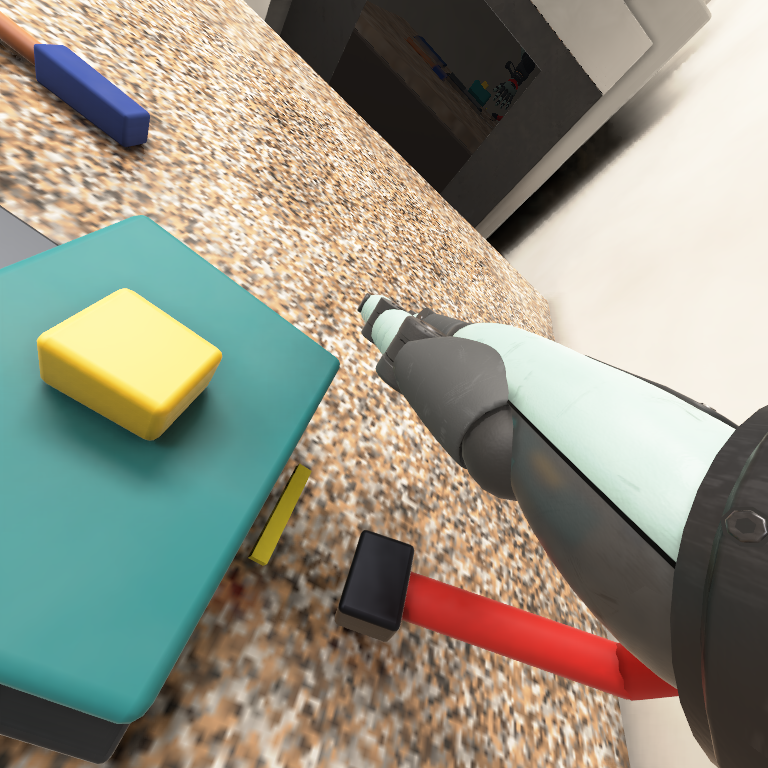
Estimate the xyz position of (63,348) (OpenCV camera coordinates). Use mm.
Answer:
(-80, -9, 87)

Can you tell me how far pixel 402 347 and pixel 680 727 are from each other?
38.4 centimetres

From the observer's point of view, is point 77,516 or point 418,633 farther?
point 418,633

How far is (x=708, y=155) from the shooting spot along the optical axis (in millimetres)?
663

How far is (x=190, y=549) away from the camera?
10.0 centimetres

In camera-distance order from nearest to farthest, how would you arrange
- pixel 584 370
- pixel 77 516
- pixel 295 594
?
pixel 584 370
pixel 77 516
pixel 295 594

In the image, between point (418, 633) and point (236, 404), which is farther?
point (418, 633)

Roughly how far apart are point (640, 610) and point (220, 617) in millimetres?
186

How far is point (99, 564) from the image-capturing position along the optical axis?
88mm

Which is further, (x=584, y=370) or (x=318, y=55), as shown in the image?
(x=318, y=55)

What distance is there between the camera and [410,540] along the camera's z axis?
25.6 cm

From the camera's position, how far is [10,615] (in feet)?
0.248

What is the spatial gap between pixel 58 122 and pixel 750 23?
1442mm

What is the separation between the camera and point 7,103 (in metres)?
0.238

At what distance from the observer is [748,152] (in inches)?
22.89

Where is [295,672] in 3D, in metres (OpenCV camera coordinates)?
(-0.045, 0.145, 0.176)

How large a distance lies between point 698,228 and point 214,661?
812mm

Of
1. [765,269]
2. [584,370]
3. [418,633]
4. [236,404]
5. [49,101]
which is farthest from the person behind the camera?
[765,269]

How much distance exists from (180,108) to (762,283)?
0.687m

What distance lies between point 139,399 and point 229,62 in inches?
22.98

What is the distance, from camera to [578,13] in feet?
2.679

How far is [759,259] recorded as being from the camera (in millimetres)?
447

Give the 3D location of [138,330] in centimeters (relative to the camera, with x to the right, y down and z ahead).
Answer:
(-7.1, -1.5, 10.0)
